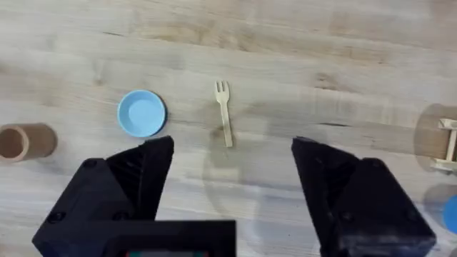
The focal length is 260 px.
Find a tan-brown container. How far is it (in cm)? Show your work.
Location: (26, 140)
Opposite edges: (28, 124), (29, 159)
Size in the image = √((29 − 28)² + (159 − 124)²) = 35 px
Real size ≈ 5.6 cm
Distance from the camera = focal length × real size / size in the image = 260 × 5.6 / 35 = 41.6 cm
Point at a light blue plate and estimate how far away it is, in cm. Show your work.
Location: (142, 113)
Opposite edges: (117, 113), (167, 113)
Size in the image = 167 − 117 = 50 px
Real size ≈ 8.2 cm
Distance from the camera = focal length × real size / size in the image = 260 × 8.2 / 50 = 42.6 cm
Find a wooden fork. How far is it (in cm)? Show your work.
Location: (224, 113)
Opposite edges: (221, 80), (226, 146)
Size in the image = √((226 − 221)² + (146 − 80)²) = 66 px
Real size ≈ 11.2 cm
Distance from the camera = focal length × real size / size in the image = 260 × 11.2 / 66 = 44.1 cm
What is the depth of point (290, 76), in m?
0.443
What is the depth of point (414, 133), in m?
0.445
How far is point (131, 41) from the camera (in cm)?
44.0
